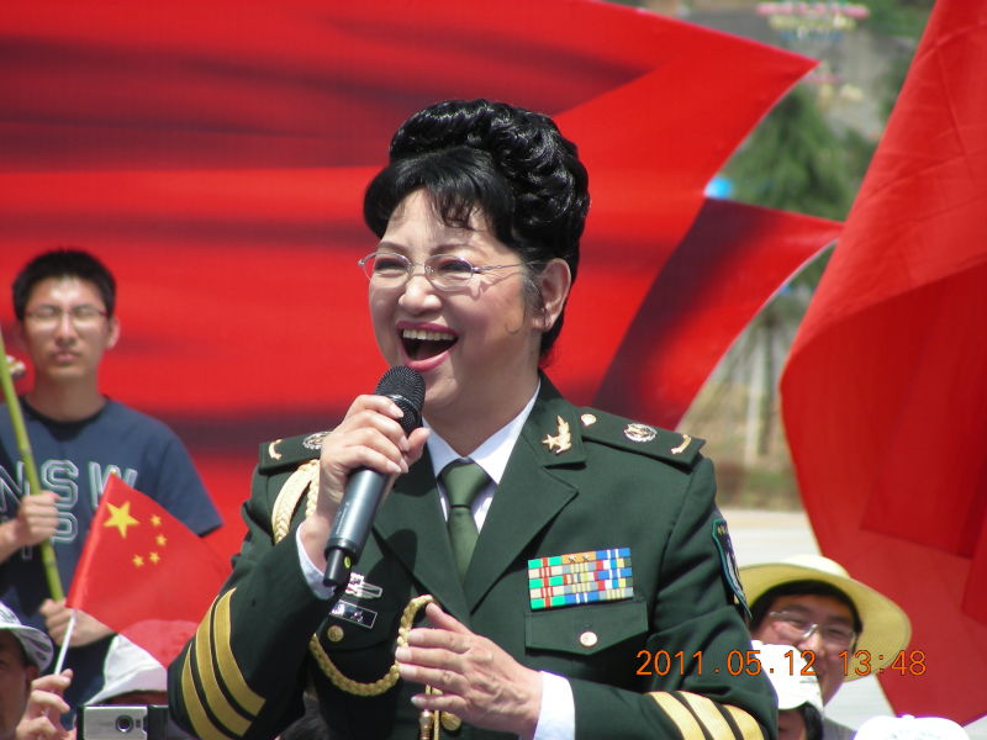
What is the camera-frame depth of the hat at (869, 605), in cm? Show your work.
Edge pixels: (744, 564), (884, 669)
Real size parallel to the image plane ≈ 25.6 cm
Apparent size = √((884 − 744)² + (669 − 564)²) = 175 px
Focal length ≈ 10870 px
Distance from the camera = focal length × real size / apparent size = 10870 × 25.6 / 175 = 1590.1 cm
